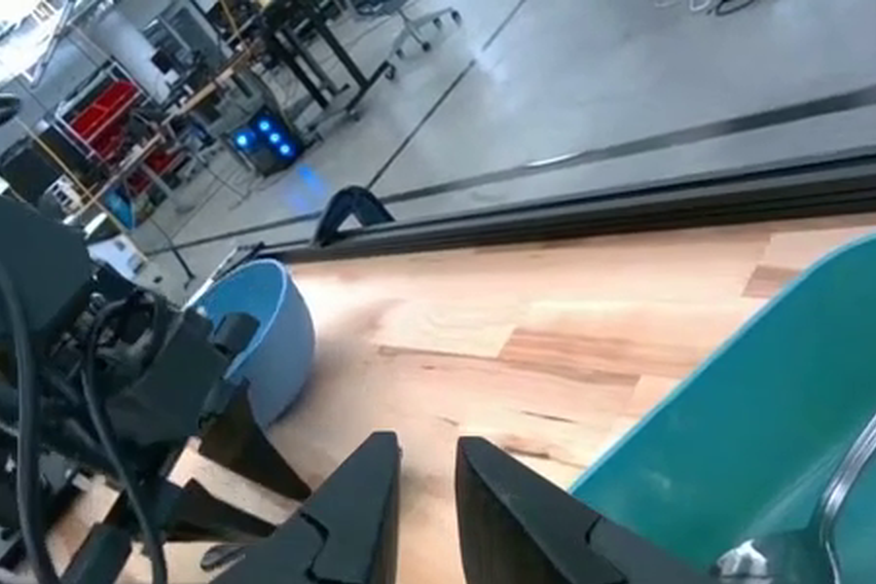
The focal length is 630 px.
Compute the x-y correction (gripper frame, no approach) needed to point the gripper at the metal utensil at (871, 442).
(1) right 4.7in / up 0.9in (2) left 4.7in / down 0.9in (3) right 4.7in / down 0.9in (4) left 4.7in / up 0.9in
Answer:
3
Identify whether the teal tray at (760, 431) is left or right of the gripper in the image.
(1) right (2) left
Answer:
1
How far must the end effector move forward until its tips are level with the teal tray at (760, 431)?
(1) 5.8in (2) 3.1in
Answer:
2
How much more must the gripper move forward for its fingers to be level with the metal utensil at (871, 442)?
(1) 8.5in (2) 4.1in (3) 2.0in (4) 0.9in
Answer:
3
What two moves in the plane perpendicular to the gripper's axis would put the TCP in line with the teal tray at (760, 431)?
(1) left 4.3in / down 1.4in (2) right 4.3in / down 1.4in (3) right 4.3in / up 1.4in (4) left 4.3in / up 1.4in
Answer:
2
